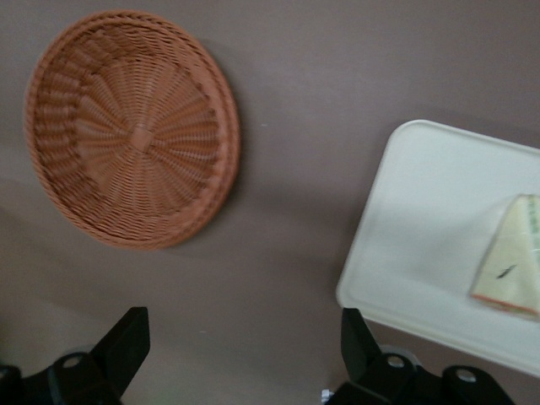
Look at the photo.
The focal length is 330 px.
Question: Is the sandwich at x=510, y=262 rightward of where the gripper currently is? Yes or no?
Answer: yes

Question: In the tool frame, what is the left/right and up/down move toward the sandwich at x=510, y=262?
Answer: right by 0.305 m, then down by 0.055 m

